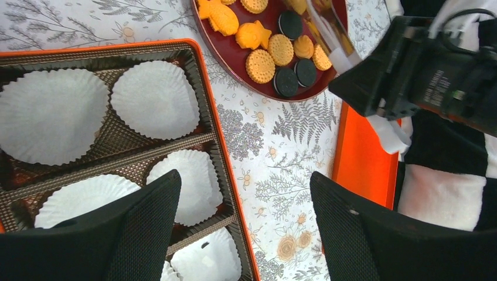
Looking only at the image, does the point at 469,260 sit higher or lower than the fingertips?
lower

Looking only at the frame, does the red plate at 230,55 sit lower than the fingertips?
no

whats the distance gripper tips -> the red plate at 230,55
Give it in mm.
246 mm

